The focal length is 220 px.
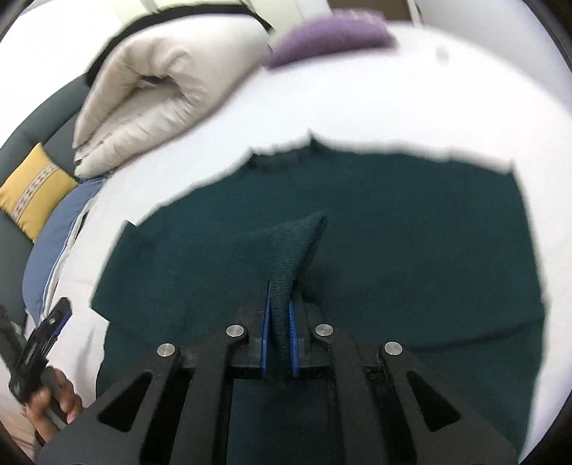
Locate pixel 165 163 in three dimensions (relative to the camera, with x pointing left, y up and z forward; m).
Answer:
(0.285, 0.163, 0.457)

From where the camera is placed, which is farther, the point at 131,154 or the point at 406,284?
the point at 131,154

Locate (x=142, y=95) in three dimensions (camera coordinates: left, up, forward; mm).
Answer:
(433, 416, 481)

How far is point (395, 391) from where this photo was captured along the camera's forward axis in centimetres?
4.9

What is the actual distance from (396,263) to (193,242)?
0.679 ft

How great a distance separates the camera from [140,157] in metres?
0.603

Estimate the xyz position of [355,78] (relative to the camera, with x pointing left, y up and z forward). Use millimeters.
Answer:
(-142, 308, 356)

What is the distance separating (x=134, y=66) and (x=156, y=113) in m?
0.161

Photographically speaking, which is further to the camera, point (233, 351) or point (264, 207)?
point (264, 207)

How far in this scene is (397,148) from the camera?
216mm

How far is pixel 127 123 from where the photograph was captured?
0.509 m

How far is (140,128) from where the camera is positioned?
1.617 ft

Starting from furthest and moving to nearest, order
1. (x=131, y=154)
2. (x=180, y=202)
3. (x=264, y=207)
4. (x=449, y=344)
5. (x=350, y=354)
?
(x=131, y=154)
(x=180, y=202)
(x=264, y=207)
(x=449, y=344)
(x=350, y=354)

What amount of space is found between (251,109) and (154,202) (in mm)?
276

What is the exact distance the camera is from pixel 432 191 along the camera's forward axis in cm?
16.7

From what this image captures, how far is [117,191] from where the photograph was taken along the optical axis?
21.03 inches

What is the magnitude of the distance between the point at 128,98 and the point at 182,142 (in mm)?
324

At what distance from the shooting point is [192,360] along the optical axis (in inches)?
2.54

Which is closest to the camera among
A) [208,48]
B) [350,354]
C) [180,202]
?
[350,354]

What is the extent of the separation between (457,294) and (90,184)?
1.145 meters

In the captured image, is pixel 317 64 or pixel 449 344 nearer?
pixel 449 344

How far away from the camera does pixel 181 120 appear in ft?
1.525

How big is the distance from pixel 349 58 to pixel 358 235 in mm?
526
